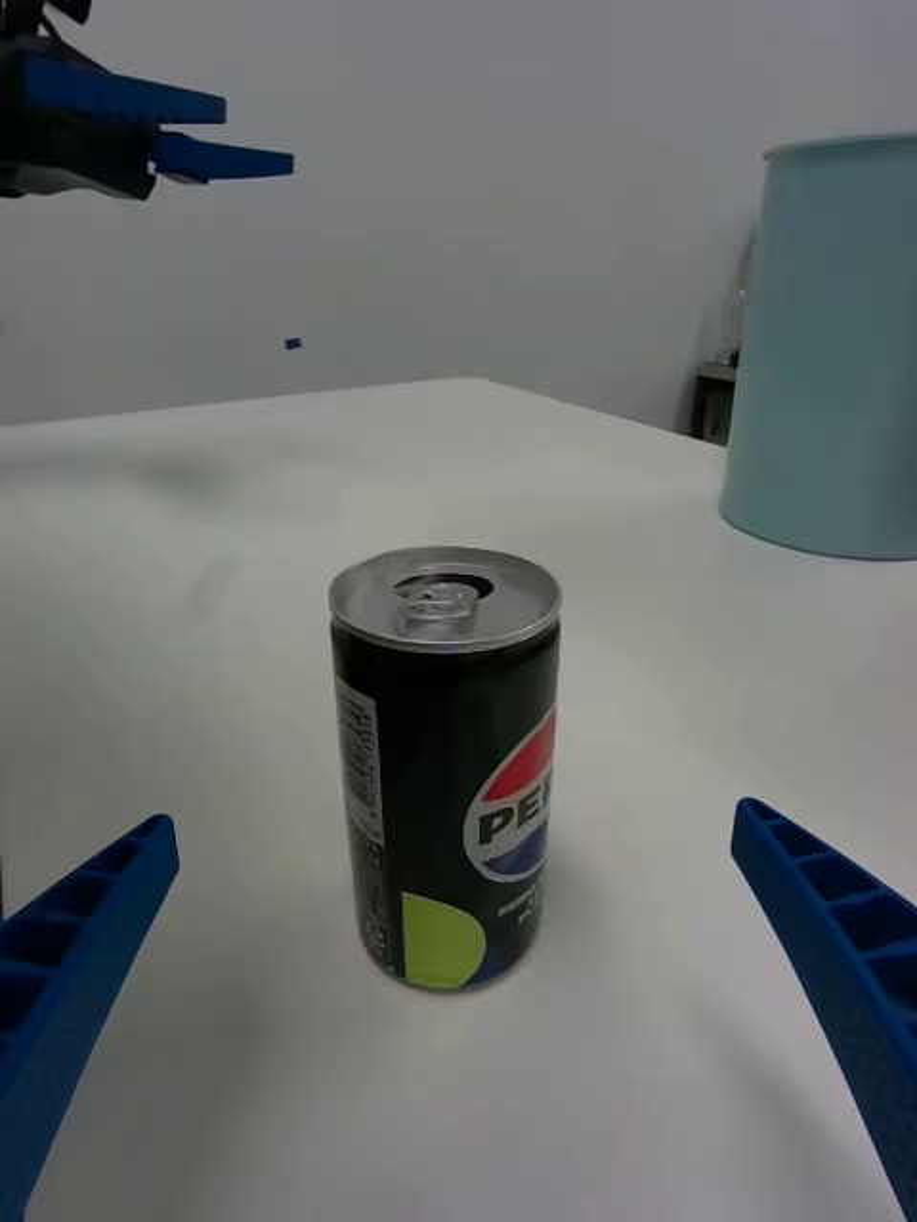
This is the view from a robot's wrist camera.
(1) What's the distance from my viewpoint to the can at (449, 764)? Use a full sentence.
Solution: The range from the camera to the can at (449, 764) is 15.8 centimeters.
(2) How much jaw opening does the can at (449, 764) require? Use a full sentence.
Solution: The can at (449, 764) measures 4.9 centimeters across.
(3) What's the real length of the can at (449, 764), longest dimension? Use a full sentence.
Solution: Tip to tip, the can at (449, 764) measures about 11.3 centimeters.
